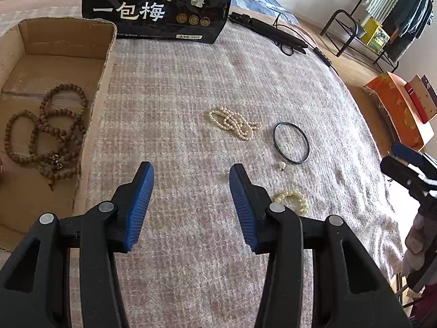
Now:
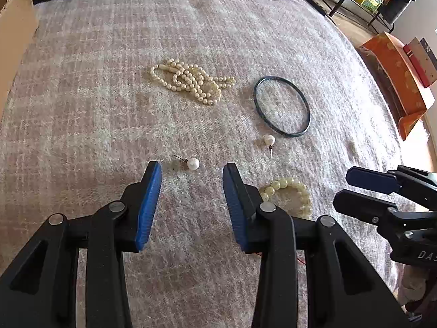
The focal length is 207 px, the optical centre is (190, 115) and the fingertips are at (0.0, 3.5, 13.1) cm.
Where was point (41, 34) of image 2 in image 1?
[119, 71]
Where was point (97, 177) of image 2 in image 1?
[180, 181]
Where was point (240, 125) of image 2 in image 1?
[264, 154]
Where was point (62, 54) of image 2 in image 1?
[142, 92]
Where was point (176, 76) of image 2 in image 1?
[225, 119]
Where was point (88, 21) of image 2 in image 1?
[158, 67]
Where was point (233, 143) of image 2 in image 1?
[260, 165]
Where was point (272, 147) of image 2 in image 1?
[283, 170]
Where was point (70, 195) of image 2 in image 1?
[162, 193]
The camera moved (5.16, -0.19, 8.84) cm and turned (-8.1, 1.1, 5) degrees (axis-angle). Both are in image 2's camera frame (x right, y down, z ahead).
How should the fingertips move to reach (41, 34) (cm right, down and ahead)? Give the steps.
Match in image 1: (119, 71)
Lens distortion: too large to triangulate
Depth ≈ 16.7 cm
Right of the camera ≈ -16.0 cm
Down from the camera ≈ -8.6 cm
From the fingertips = (right, down, depth) - fingertips = (-16.0, -8.6, 16.7) - (0.0, 3.5, 13.1) = (-16.0, -12.1, 3.6) cm
Between the fingers? no
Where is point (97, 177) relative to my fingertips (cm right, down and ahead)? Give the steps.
Match in image 1: (180, 181)
Lens distortion: too large to triangulate
Depth ≈ 12.3 cm
Right of the camera ≈ -6.1 cm
Down from the camera ≈ 4.1 cm
From the fingertips = (right, down, depth) - fingertips = (-6.1, 4.1, 12.3) - (0.0, 3.5, 13.1) = (-6.1, 0.6, -0.8) cm
Between the fingers? no
